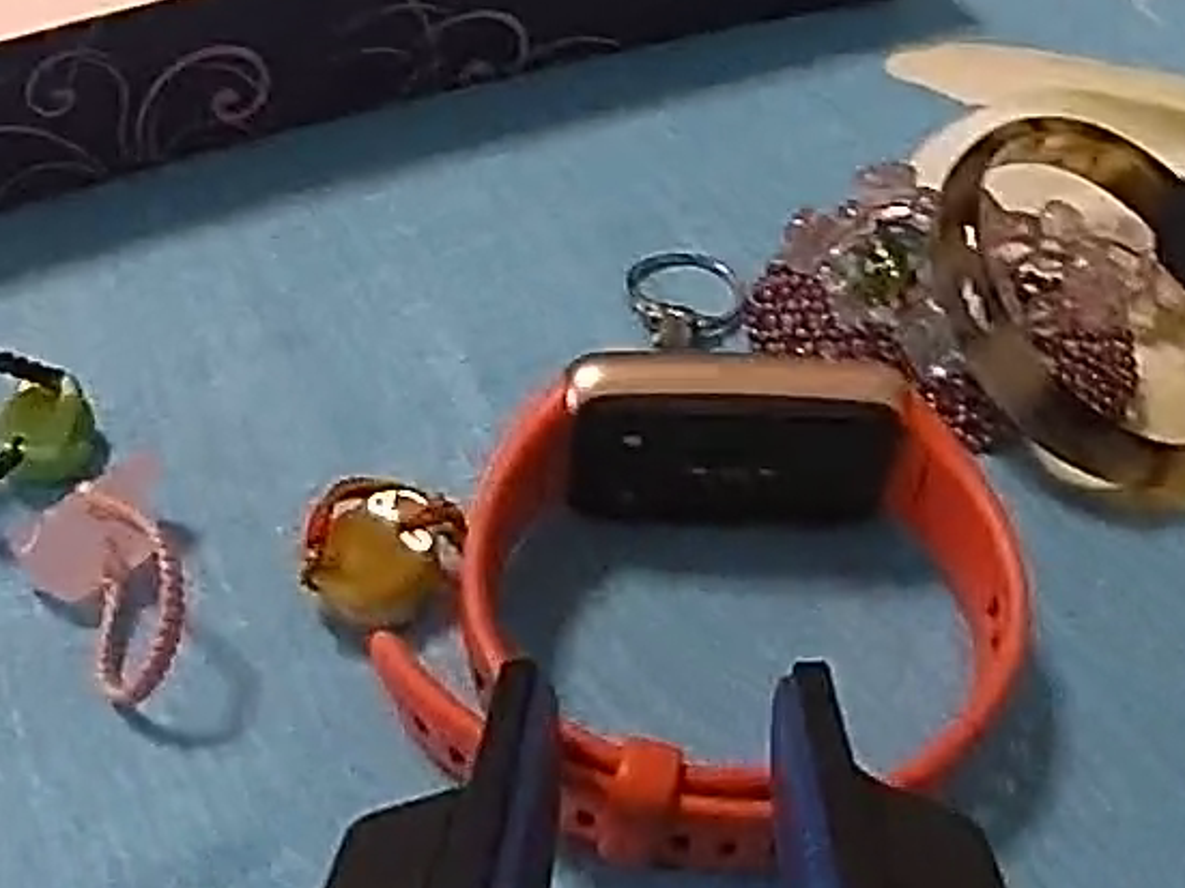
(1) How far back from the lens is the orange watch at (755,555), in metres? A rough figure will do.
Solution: Roughly 0.17 metres.
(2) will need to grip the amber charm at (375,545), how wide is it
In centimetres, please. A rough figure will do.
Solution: Roughly 2 centimetres.
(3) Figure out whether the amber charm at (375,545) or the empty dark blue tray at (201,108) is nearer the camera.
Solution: The amber charm.
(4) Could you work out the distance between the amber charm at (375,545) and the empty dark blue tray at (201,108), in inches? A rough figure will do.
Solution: Roughly 4 inches.
